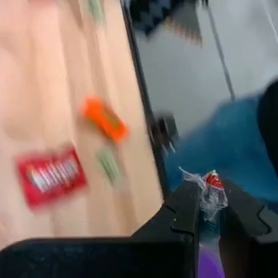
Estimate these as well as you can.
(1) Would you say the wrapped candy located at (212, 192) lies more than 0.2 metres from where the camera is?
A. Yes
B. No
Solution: B
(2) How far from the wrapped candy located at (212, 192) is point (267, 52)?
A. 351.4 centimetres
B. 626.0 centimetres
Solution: A
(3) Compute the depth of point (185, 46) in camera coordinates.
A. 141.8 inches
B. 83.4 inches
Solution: B
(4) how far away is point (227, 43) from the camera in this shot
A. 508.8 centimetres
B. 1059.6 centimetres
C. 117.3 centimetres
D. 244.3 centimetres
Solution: D
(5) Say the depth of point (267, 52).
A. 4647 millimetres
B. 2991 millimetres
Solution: B
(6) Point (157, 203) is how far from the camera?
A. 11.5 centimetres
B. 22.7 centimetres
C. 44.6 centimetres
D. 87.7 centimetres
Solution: C
